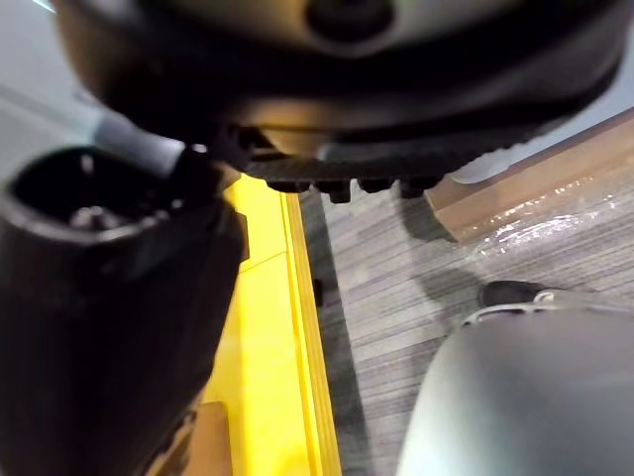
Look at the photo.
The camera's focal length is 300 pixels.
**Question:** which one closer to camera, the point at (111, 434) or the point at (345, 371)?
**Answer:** point at (111, 434)

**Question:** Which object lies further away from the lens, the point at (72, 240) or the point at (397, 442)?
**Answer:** point at (397, 442)

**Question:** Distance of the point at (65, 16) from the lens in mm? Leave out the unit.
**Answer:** 41

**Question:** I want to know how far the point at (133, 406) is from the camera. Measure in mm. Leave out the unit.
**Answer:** 42

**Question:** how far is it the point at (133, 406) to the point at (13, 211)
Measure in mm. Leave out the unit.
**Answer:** 44

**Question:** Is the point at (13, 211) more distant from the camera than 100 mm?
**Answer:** No.

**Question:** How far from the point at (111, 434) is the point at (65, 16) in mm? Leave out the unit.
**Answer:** 59

